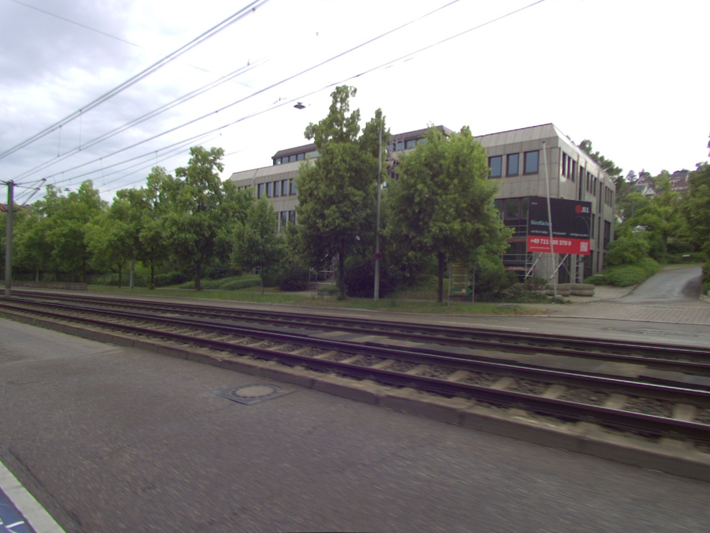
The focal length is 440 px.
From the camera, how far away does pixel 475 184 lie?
20.3 meters

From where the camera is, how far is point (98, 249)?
1660 inches

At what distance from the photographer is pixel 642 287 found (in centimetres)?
3088

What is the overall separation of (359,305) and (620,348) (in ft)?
51.4

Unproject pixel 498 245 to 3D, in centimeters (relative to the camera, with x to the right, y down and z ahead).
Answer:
(670, -94, 2113)

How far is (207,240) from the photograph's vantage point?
34690 millimetres

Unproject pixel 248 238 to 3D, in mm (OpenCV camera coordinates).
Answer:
(-7104, -1816, 29156)

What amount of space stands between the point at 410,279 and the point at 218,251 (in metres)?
14.9

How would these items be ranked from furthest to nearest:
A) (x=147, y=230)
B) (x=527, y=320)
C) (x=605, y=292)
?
(x=147, y=230), (x=605, y=292), (x=527, y=320)

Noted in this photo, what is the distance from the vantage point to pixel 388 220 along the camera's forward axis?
82.9ft

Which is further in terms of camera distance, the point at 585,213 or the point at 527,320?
the point at 585,213

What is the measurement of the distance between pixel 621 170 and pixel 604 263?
530 inches

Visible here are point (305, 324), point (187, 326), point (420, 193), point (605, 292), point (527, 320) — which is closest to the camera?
point (187, 326)

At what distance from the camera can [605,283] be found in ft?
114

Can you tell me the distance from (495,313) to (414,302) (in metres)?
5.07

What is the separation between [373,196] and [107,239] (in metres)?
30.7

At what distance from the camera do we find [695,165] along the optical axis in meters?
30.8

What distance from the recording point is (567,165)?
3420 cm

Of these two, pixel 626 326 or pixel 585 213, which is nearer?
pixel 626 326

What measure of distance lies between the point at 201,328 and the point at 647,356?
9.78 metres

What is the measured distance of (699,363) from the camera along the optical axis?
6.77 metres

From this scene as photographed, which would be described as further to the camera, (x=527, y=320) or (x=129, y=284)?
(x=129, y=284)

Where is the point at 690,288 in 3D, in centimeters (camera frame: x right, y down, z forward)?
(2138, 136, 2956)
